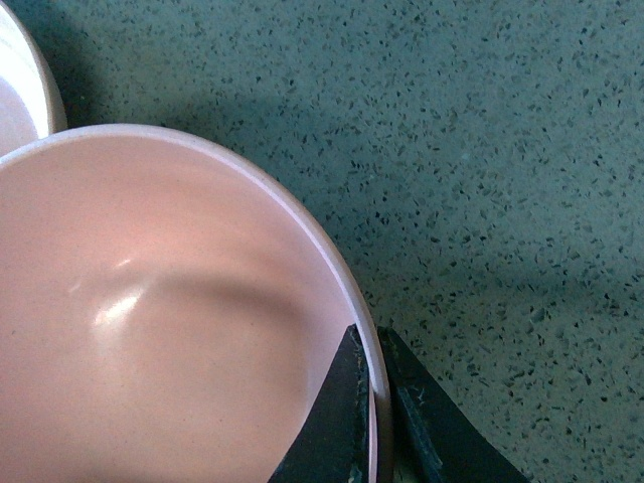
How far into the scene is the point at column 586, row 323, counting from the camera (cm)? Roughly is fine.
It's 13 centimeters away.
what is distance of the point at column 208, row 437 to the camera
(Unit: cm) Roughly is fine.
Roughly 13 centimeters.
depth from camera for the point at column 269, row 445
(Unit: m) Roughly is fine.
Somewhere near 0.13 meters.
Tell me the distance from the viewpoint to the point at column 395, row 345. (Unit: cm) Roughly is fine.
Somewhere near 9 centimeters.
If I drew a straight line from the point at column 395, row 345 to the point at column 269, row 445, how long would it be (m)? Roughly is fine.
About 0.06 meters.
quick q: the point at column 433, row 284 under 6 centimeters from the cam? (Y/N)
N.
